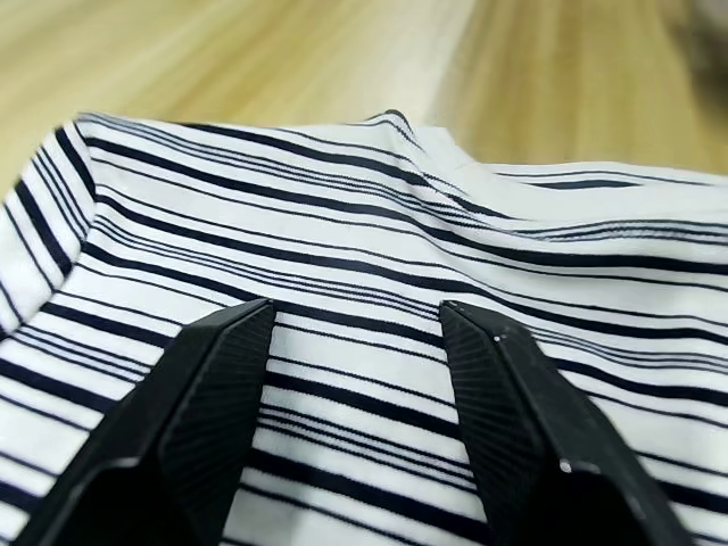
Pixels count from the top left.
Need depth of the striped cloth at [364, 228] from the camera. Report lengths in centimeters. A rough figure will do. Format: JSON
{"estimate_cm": 12}
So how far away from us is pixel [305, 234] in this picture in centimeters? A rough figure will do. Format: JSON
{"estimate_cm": 12}
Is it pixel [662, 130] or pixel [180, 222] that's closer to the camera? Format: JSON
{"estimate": "pixel [180, 222]"}
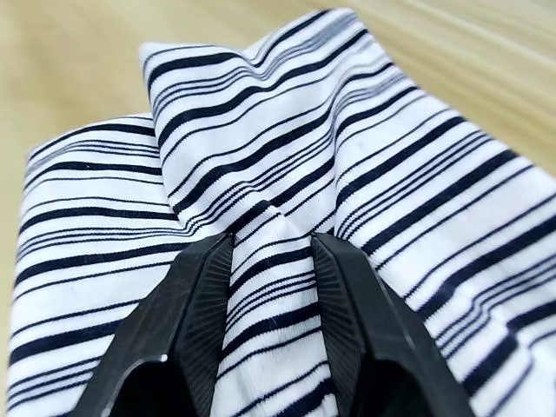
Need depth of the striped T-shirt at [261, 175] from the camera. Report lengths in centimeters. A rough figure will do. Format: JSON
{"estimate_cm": 11}
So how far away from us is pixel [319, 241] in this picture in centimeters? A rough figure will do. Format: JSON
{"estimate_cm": 8}
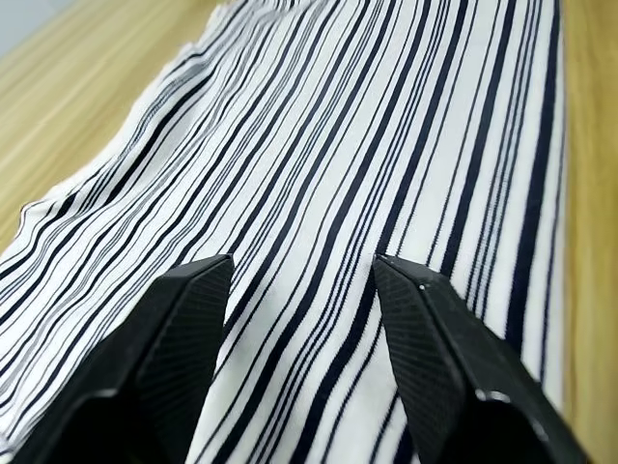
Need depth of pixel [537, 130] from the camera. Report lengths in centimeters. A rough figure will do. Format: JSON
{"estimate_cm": 12}
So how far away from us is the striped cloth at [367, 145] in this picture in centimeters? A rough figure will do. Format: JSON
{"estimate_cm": 14}
